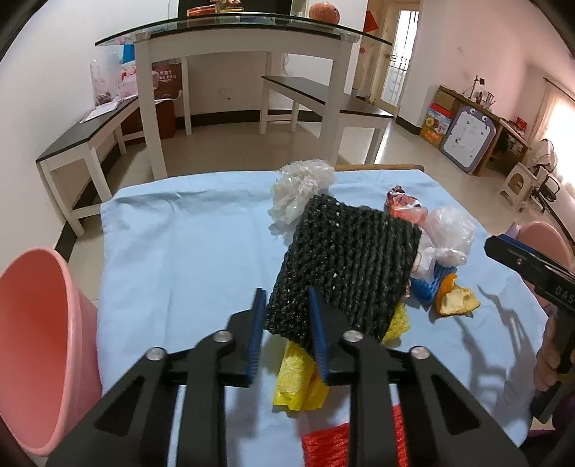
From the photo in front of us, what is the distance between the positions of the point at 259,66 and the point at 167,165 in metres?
1.047

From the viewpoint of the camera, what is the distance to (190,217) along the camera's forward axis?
22.3 cm

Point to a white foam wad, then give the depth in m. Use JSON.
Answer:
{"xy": [301, 188], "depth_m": 0.225}

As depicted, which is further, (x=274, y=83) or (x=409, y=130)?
(x=409, y=130)

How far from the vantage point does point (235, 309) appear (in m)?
0.167

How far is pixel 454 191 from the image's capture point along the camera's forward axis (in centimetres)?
147.0

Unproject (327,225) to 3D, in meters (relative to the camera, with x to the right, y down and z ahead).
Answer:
(0.023, -0.005, 0.131)

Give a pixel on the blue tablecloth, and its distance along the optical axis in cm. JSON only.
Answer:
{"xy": [184, 243], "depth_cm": 20.2}

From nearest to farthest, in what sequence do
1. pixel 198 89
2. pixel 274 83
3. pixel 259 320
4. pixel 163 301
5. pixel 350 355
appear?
pixel 350 355 → pixel 259 320 → pixel 163 301 → pixel 274 83 → pixel 198 89

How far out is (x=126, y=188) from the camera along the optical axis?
227 millimetres

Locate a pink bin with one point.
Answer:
(33, 342)

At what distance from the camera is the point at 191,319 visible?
0.154 m

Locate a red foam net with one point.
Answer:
(330, 445)

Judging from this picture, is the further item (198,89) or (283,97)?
(283,97)

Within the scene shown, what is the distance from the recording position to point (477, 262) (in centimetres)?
22.4

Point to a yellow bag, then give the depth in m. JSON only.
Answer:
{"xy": [297, 375], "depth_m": 0.116}

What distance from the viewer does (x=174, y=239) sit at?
20.3 centimetres

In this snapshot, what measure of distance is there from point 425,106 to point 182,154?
8.589 ft

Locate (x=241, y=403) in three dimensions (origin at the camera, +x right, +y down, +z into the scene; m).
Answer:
(-0.030, 0.113, 0.116)

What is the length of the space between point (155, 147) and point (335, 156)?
672 mm

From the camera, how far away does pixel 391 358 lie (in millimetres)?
67

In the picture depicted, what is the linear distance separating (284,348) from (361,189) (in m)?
0.231

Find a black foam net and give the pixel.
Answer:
(344,261)
